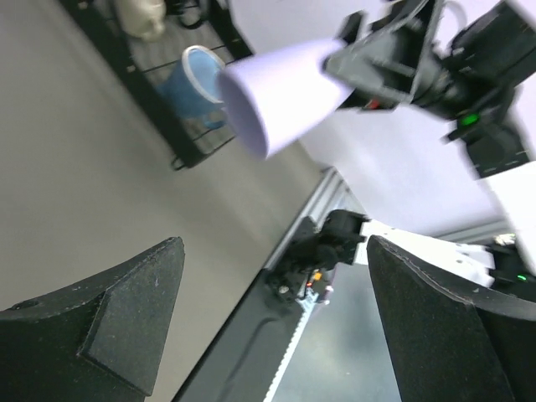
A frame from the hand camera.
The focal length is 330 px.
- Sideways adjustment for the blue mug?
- Left 11.9 cm.
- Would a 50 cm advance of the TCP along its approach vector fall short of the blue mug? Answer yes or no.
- No.
